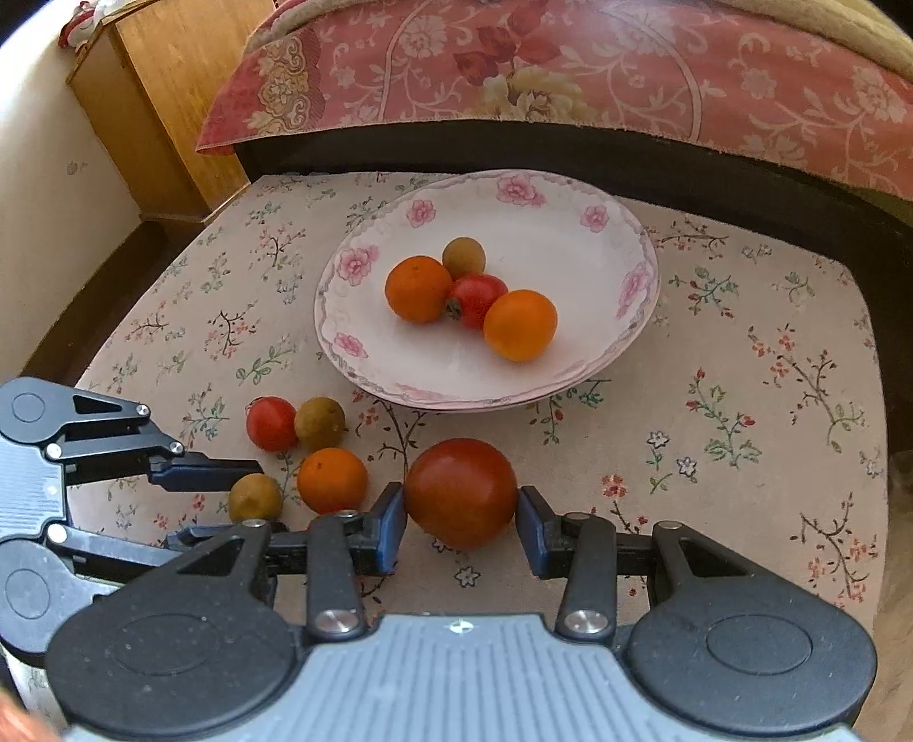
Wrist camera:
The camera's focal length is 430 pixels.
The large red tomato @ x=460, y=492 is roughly 3.7cm across.
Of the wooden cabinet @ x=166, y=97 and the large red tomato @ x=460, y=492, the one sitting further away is the wooden cabinet.
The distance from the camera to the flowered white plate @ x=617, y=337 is 17.0cm.
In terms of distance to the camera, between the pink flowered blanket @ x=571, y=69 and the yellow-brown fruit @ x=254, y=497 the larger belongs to the pink flowered blanket.
